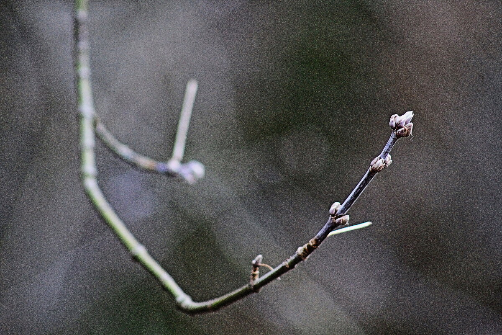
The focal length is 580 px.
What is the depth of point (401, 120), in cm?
19.1
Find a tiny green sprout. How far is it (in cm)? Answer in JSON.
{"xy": [349, 228], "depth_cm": 20.5}
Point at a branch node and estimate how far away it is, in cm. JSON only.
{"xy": [255, 269], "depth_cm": 23.7}
